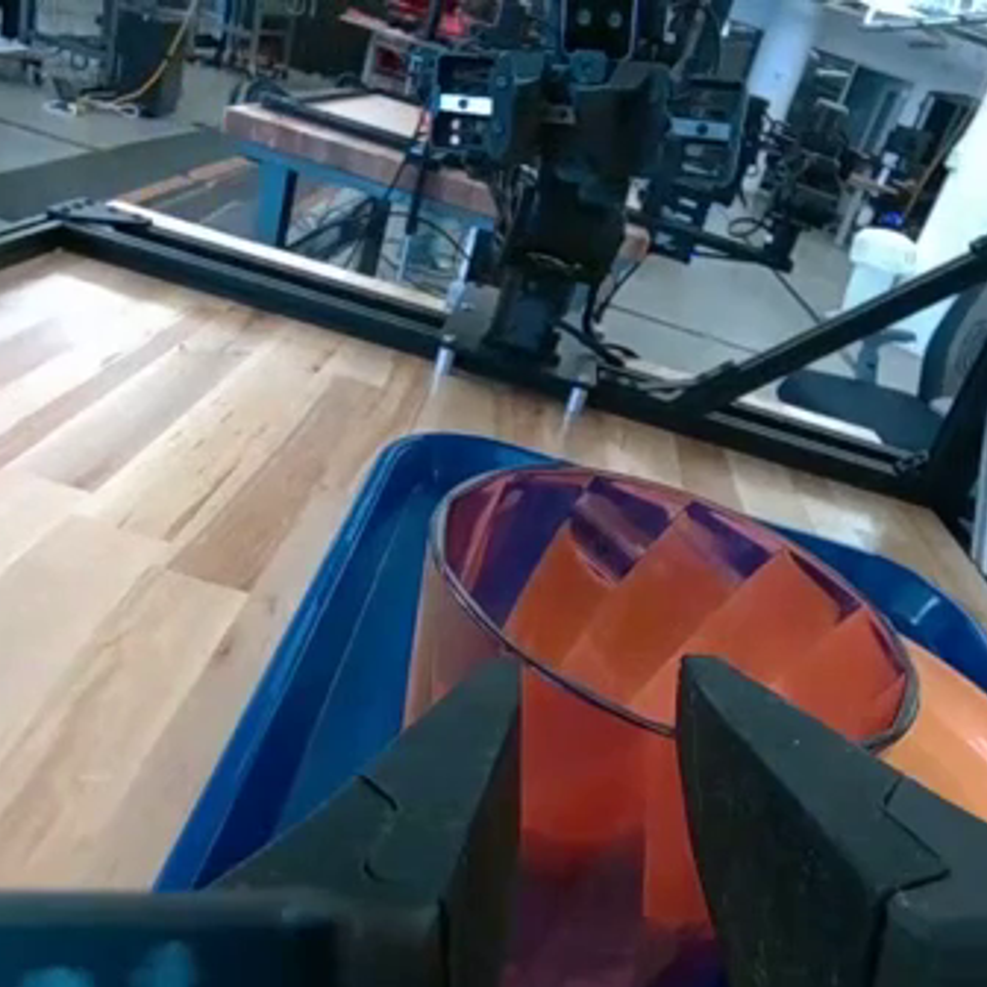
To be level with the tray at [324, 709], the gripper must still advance 223 mm.
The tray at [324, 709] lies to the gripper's left.
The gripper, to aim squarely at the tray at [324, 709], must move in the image down.
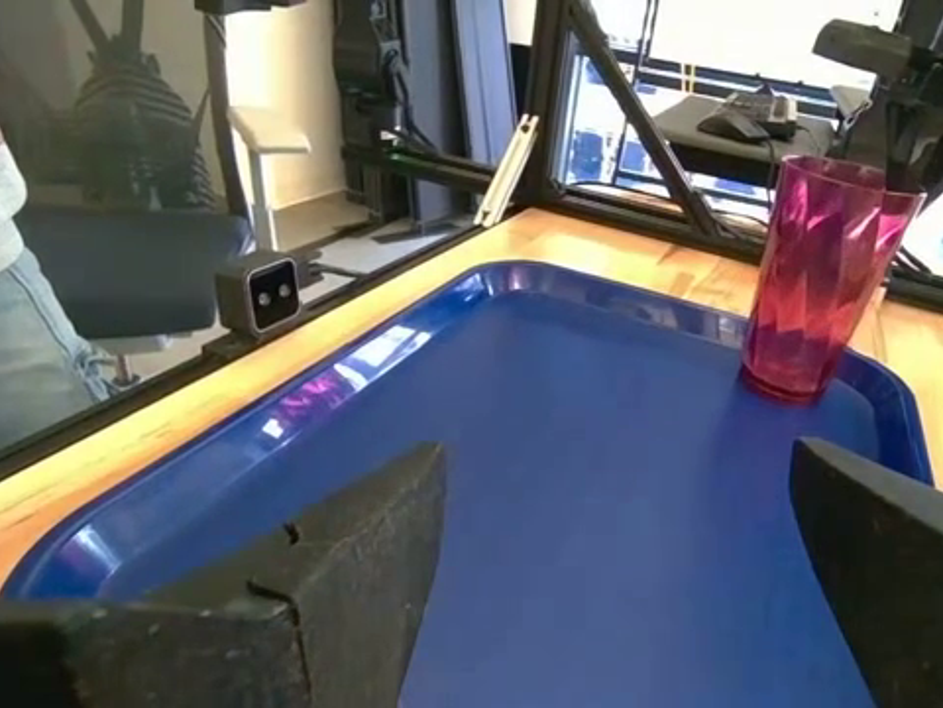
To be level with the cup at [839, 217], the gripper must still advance 298 mm.
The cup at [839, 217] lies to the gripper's right.
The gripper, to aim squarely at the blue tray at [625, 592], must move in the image down.
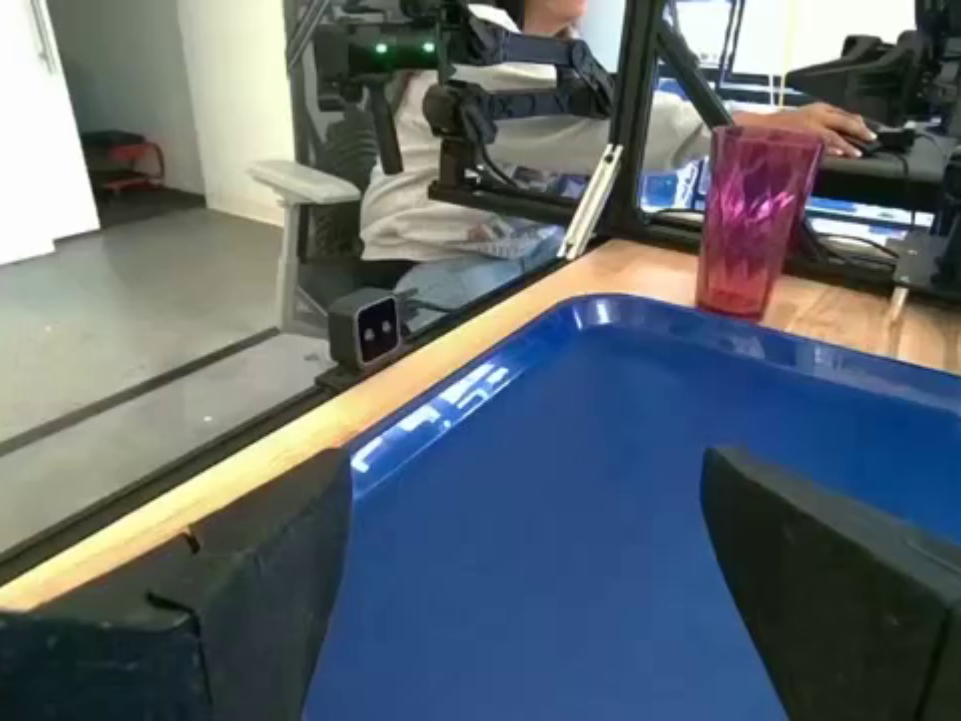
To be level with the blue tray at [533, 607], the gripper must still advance 144 mm.
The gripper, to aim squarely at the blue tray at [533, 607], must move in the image down.
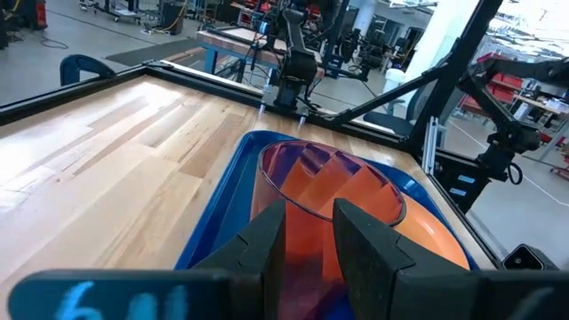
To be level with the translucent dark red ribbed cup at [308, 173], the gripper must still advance 96 mm.
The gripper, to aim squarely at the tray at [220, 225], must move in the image down.
